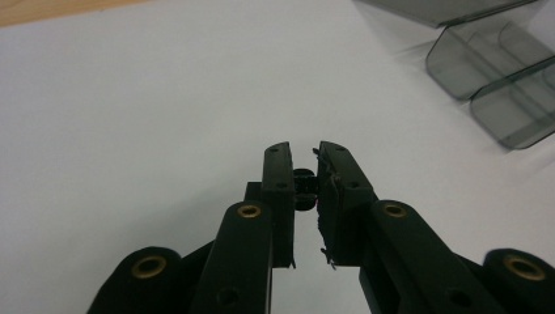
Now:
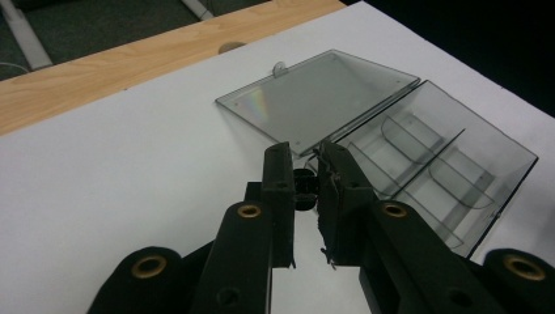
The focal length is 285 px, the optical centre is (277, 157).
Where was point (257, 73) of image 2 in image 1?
out of view
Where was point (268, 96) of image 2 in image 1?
out of view
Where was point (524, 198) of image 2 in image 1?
out of view
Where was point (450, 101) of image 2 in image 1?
out of view
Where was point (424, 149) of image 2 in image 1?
[539, 58]
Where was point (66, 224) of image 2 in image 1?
[246, 53]
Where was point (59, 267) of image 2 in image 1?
[246, 76]
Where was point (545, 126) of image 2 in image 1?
out of view
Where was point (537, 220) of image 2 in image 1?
out of view
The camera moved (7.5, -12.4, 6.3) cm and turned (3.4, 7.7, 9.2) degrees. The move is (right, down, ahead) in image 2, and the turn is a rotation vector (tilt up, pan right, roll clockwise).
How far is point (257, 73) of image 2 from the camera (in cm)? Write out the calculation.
Same point in image 1: out of view, so can't triangulate
Estimated depth ≈ 33.2 cm
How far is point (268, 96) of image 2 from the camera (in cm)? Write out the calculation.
Same point in image 1: out of view, so can't triangulate
Estimated depth ≈ 31.1 cm
